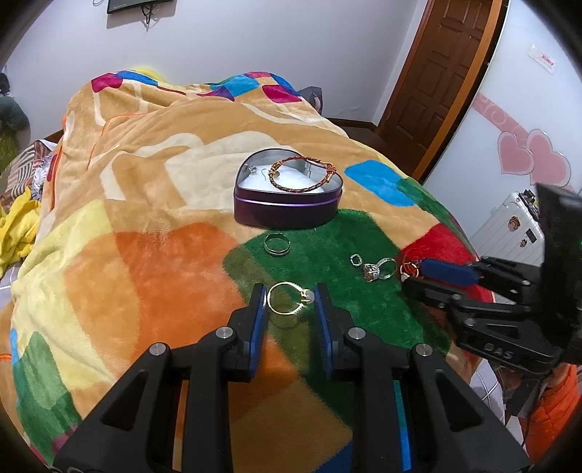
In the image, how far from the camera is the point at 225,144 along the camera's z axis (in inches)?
10.57

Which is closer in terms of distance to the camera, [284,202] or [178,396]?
[178,396]

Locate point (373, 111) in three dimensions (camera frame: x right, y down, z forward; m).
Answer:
(0.813, -1.234, 1.893)

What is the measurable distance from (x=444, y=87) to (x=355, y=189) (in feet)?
6.022

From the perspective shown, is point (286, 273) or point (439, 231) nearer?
point (286, 273)

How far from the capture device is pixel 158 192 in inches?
7.62

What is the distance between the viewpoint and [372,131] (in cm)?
204.6

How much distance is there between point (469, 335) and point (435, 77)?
2048 millimetres

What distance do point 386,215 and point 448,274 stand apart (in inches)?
3.81

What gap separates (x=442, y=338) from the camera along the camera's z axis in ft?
0.474

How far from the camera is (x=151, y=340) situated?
8.7cm

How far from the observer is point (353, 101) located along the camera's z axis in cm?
171.8

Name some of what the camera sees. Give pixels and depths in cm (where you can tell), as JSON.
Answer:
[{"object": "colourful plush blanket", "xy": [145, 218], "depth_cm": 14.8}, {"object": "small clasp", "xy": [355, 259], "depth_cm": 18.4}, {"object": "purple heart-shaped tin", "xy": [287, 211], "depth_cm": 18.0}, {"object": "white suitcase", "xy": [516, 226]}, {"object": "wooden door", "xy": [443, 73], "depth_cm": 111.3}, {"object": "gold ring", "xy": [287, 298]}]

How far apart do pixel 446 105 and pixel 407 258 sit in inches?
72.10

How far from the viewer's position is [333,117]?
5.858 ft

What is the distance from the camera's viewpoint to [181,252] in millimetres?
154

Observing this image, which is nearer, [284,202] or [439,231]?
[284,202]

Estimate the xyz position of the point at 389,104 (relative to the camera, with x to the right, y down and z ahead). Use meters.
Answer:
(0.937, -1.246, 1.731)
